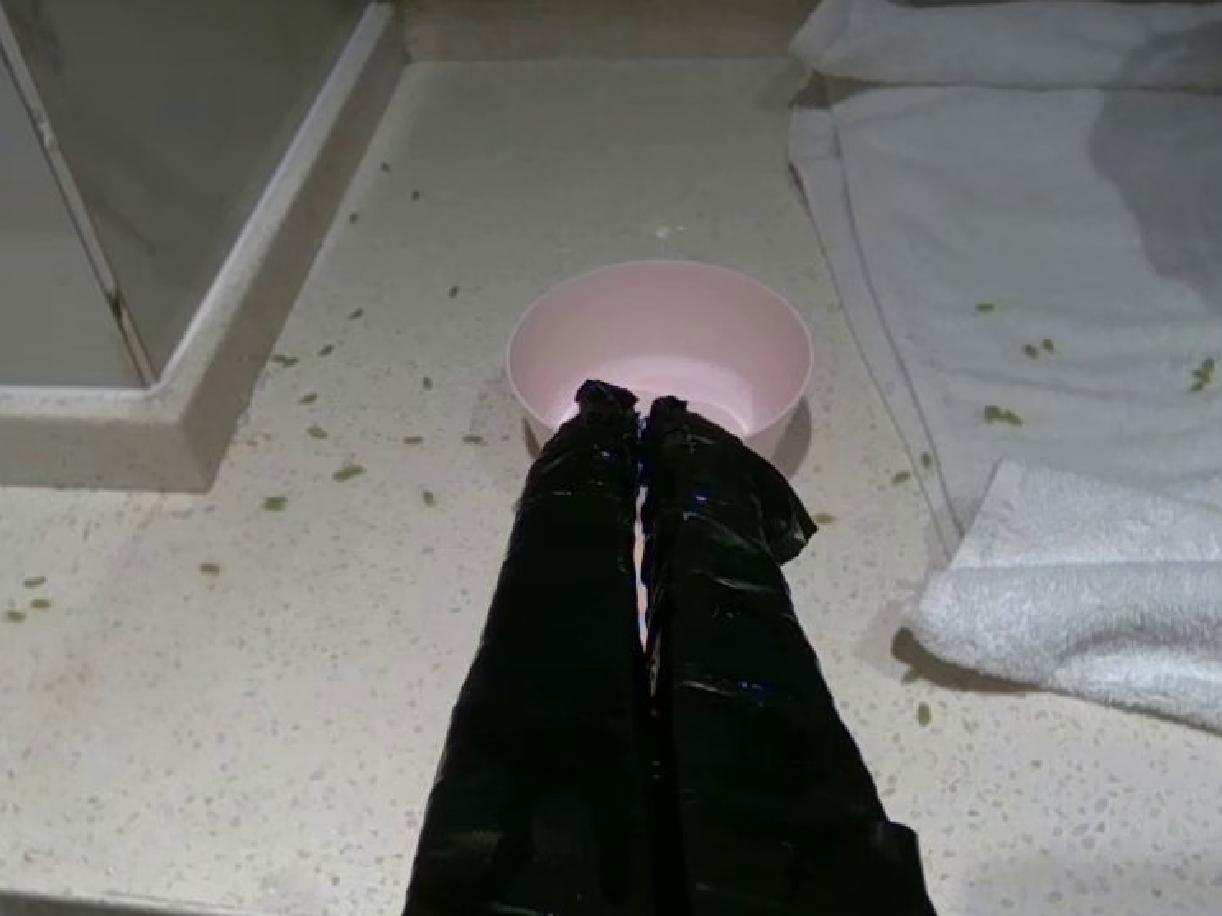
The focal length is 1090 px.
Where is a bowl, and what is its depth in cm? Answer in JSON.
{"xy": [660, 329], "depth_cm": 46.2}
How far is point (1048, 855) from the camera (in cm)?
31.7
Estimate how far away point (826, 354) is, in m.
0.475
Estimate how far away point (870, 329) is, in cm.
48.3
